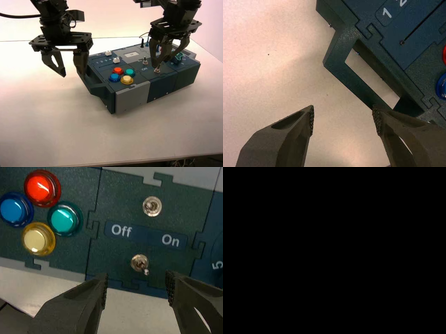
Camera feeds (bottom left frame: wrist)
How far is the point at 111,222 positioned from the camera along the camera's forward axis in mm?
163

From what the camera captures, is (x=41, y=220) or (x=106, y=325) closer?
(x=41, y=220)

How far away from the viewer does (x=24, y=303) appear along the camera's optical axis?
300mm

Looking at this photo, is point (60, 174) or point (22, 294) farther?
point (22, 294)

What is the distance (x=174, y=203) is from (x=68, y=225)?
95 mm

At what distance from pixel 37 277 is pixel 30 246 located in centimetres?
12.5

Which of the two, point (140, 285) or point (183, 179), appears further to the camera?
point (140, 285)

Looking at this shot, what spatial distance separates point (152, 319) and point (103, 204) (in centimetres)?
18.6

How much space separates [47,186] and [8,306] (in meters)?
0.349

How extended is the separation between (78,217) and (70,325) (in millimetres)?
110

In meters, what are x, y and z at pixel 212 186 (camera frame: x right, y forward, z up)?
(0.085, 0.144, 0.054)

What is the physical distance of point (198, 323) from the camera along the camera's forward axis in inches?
4.17

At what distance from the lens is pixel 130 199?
15.6cm

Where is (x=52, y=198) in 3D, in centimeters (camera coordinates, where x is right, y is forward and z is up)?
(-5.1, 16.1, 4.6)

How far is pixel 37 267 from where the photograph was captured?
0.185 metres

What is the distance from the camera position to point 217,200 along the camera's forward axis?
14.6 cm

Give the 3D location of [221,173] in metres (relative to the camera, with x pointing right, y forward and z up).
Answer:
(0.092, 0.140, 0.064)

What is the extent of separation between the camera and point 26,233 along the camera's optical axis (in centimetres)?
17.0

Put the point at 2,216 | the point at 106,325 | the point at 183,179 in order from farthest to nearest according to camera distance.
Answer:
the point at 106,325 → the point at 2,216 → the point at 183,179

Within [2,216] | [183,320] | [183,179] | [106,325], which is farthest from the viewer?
[106,325]

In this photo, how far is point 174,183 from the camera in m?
0.148

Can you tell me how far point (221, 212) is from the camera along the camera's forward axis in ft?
0.484

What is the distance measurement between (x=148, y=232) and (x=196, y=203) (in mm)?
49
